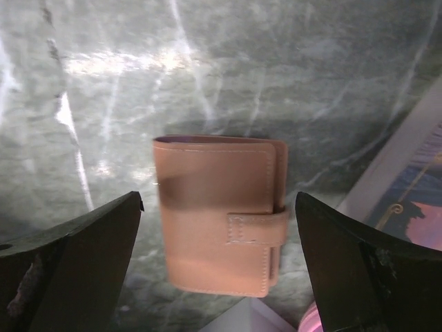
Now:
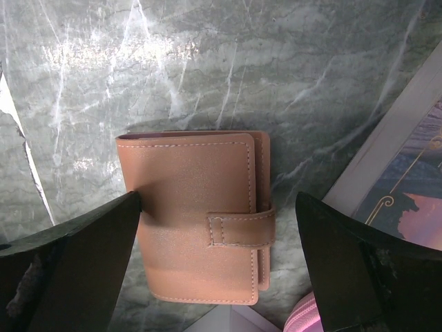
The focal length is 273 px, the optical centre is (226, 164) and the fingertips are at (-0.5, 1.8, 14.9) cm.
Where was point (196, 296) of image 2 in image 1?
[212, 287]
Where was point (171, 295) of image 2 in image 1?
[189, 285]
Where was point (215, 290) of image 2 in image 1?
[230, 283]
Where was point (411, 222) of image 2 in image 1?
[419, 228]
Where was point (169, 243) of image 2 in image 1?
[191, 239]
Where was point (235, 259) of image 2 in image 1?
[249, 255]
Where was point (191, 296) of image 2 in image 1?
[207, 287]
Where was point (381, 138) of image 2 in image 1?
[391, 153]
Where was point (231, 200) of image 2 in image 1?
[250, 202]
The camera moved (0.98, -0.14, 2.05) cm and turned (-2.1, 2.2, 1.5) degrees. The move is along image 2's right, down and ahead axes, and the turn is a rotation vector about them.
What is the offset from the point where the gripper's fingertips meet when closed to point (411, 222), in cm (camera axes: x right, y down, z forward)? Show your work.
In image 1: (419, 228)
Lens distortion: small
Without the rotation = (419, 228) rotated by (2.1, -2.2, -1.5) degrees = (404, 211)
Parallax in y = 211 - 222 = -11 px
Pixels from centre = 211 - 164 = 47 px
Depth = (focal length * move down - pixels from centre * move ahead) / parallax = (273 * (-0.14) - 47 * 2.05) / (-11) = (-38.22 - 96.35) / (-11) = -134.57 / (-11) = 12.2 cm
Right of the camera = (x - centre x) * depth / focal length = (411 - 226) * 12.2 / 273 = 8.3 cm
Down from the camera = (y - centre y) * depth / focal length = (222 - 164) * 12.2 / 273 = 2.6 cm
Offset = (right, down, depth) - fingertips = (8.3, 2.6, 12.2) - (-0.5, 1.8, 14.9) = (8.8, 0.8, -2.7) cm
Between the fingers? no
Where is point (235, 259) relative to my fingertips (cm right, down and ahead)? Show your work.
In image 1: (249, 255)
Lens distortion: too large to triangulate
Depth: about 14.6 cm
Right of the camera = (x - centre x) * depth / focal length = (235 - 226) * 14.6 / 273 = 0.5 cm
Down from the camera = (y - centre y) * depth / focal length = (259 - 164) * 14.6 / 273 = 5.1 cm
Offset = (right, down, depth) - fingertips = (0.5, 5.1, 14.6) - (-0.5, 1.8, 14.9) = (1.0, 3.3, -0.3) cm
Between the fingers? no
